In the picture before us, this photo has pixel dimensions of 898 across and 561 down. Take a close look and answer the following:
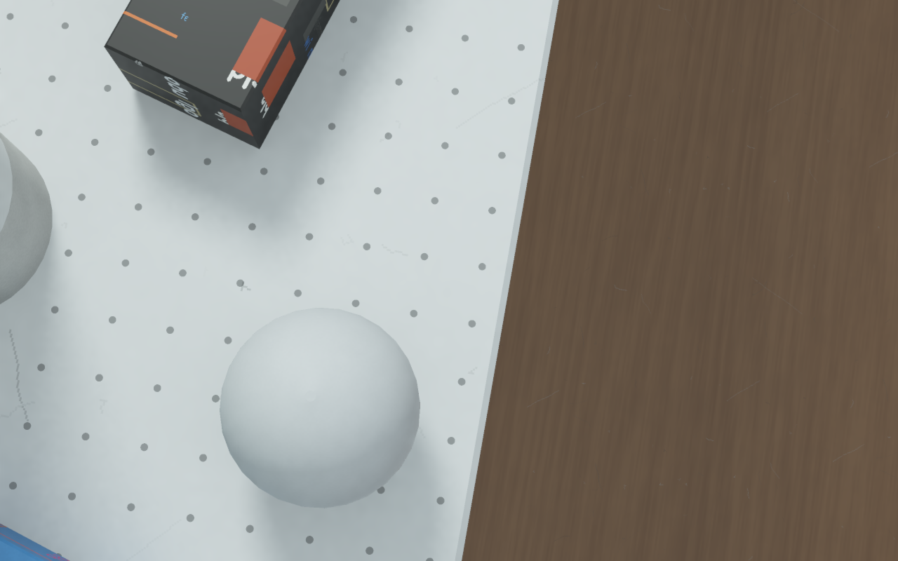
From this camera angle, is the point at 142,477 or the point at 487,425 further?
the point at 487,425

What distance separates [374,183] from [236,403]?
0.095 m

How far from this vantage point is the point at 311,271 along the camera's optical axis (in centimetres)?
42.8

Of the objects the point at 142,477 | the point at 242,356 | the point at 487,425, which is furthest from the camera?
the point at 487,425

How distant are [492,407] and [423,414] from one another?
0.897 metres

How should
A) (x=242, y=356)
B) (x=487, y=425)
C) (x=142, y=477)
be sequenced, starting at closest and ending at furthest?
(x=242, y=356)
(x=142, y=477)
(x=487, y=425)

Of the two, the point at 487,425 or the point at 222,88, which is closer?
the point at 222,88

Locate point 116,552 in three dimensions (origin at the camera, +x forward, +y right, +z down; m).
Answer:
(0.412, -0.100, 0.082)

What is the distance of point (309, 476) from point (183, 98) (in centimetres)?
12.7

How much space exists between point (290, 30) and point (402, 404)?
118mm

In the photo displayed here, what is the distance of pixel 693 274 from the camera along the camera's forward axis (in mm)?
1336

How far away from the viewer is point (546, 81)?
1375mm

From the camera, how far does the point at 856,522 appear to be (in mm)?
1289

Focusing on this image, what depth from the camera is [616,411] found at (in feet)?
4.298

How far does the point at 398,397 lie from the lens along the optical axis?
0.375 meters

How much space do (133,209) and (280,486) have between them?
11.2cm

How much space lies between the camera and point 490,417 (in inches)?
51.56

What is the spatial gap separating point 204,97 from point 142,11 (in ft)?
0.103

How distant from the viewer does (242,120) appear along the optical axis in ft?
1.339

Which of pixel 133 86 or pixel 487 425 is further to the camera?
pixel 487 425

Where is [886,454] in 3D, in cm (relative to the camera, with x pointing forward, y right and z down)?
(130.1, 41.4, 16.4)

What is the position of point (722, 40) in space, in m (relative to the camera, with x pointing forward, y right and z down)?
(1.383, 0.275, -0.242)

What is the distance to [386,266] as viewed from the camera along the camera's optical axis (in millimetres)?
428
